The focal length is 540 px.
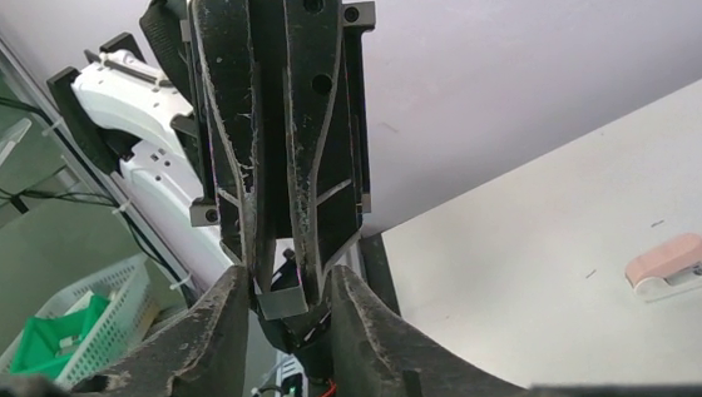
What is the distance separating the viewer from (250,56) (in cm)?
19.7

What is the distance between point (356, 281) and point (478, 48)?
708 mm

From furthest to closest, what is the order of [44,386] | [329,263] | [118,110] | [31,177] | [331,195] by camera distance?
[31,177], [118,110], [331,195], [329,263], [44,386]

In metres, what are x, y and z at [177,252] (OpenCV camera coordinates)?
(-0.297, 0.092, 0.892)

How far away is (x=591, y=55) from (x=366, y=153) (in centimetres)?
67.3

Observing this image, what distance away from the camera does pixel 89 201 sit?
81.9 centimetres

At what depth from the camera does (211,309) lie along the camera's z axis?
0.341 ft

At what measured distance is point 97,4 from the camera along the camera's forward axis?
0.700 metres

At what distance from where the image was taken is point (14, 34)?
71.1 cm

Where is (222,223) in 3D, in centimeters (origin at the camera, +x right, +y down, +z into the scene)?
(-5.4, 1.0, 22.0)

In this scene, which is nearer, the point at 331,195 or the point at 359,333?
the point at 359,333

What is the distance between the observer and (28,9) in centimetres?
69.8

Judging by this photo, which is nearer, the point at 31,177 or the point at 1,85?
the point at 1,85

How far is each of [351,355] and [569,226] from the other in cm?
58.7

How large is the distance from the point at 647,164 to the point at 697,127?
78mm

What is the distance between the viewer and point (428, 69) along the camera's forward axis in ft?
2.571

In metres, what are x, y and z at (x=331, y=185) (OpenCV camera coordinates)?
(-0.008, -0.005, 0.213)

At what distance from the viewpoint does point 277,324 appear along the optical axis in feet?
1.728

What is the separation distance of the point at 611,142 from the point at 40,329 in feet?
2.998

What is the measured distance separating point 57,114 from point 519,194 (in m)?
0.661

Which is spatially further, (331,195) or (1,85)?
(1,85)

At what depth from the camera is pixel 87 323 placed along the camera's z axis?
829mm

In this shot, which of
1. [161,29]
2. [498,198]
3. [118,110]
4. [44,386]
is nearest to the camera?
[44,386]
